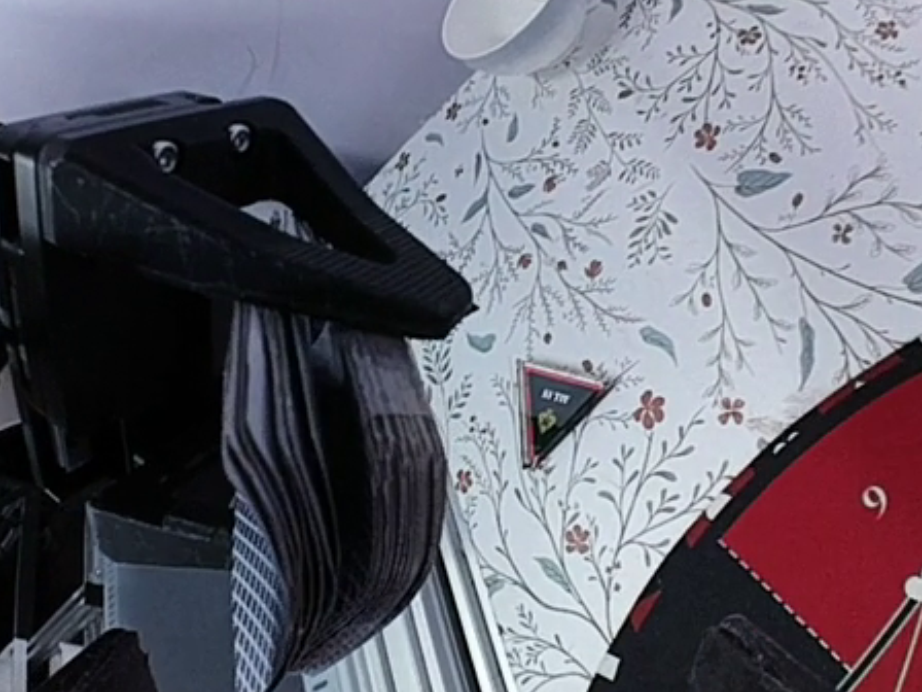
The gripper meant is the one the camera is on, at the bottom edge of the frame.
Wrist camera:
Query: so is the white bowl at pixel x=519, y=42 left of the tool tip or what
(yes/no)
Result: No
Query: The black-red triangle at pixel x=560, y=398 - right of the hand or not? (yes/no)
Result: Yes
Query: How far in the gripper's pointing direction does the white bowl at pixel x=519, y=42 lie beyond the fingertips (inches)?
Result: Estimated 16.4 inches.
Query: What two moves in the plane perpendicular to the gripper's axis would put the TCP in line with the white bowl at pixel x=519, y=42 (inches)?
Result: You'd move 2.8 inches to the right and 2.4 inches up.
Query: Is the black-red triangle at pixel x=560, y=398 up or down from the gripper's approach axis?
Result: Shift down.
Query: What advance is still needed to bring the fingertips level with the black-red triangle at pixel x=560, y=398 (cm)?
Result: 26.9 centimeters ahead.
